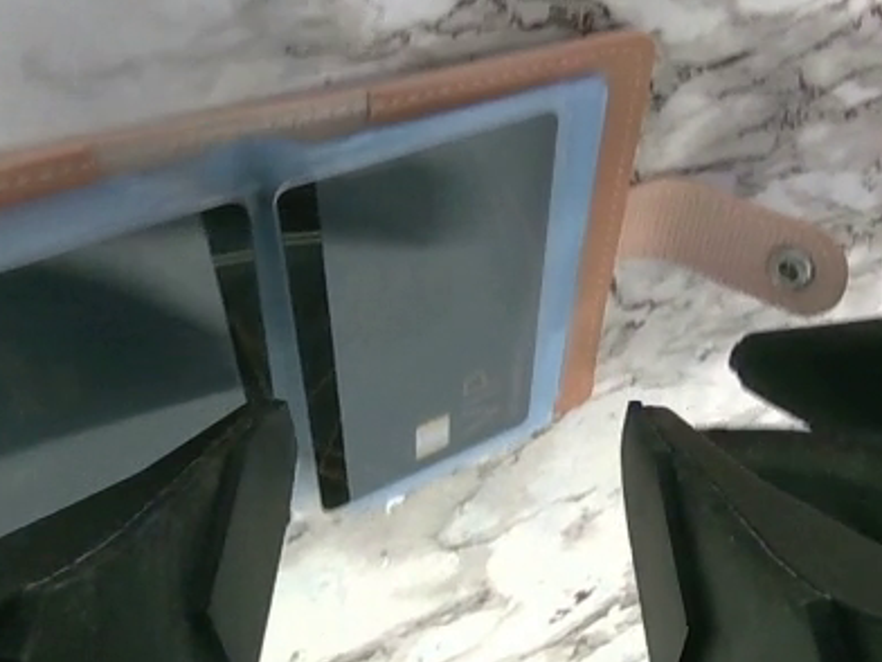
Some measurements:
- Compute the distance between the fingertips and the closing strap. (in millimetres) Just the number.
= 78
